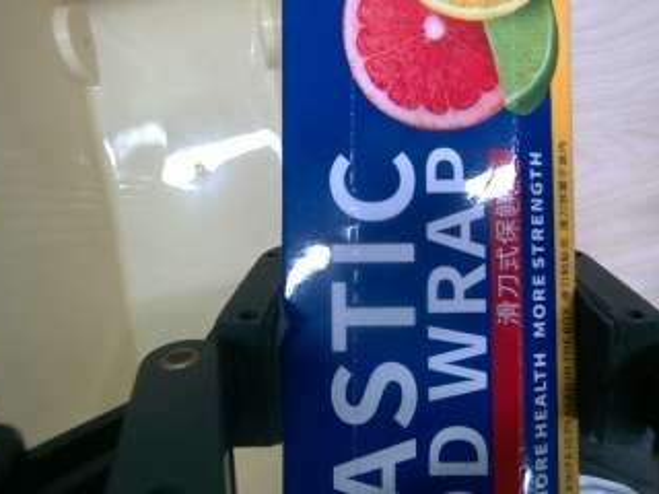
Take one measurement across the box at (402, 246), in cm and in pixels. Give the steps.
Real span ≈ 5.2 cm
Edge pixels: (283, 246), (573, 246)
Span in the image = 573 − 283 = 290 px
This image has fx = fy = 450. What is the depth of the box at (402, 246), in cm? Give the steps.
Depth = focal length × real span / span in the image = 450 × 5.2 / 290 = 8.1 cm
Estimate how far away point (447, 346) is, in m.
0.08
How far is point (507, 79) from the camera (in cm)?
8.1
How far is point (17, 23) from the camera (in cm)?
25.9
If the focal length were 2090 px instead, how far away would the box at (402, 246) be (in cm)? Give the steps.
Depth = focal length × real span / span in the image = 2090 × 5.2 / 290 = 37.5 cm
